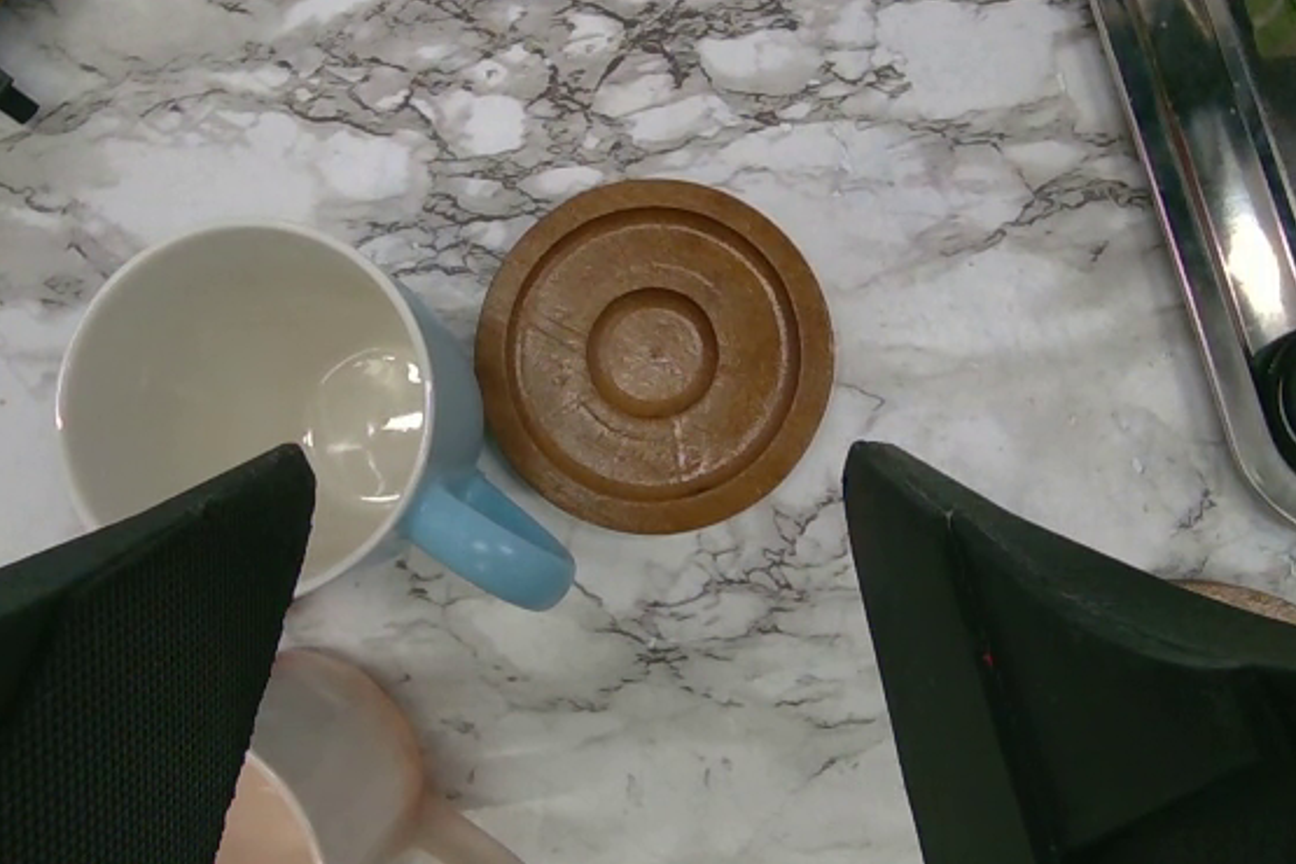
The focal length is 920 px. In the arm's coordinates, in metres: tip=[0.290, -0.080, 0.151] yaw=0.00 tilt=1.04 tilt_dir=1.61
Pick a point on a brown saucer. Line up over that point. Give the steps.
Brown saucer: at (652, 351)
Going straight down, the gripper lands at: (629, 483)
Gap right in the picture ≈ 0.007 m
Gap up in the picture ≈ 0.040 m
Picture right, in the arm's axes = (cos(yaw), sin(yaw)) = (cos(0.00), sin(0.00)) = (1.000, 0.000)
Picture up, in the arm's axes = (-sin(yaw), cos(yaw)) = (0.000, 1.000)
Move = gap right · picture right + gap up · picture up = 0.007 · (1.000, 0.000) + 0.040 · (0.000, 1.000) = (0.007, 0.040) m
Target = tip + move = (0.290, -0.080) + (0.007, 0.040) = (0.297, -0.040) m
Length of the move = √(0.007² + 0.040²) = 0.041 m
Lined up already (within 0.02 m)? 0.041 ≥ 0.02, so no
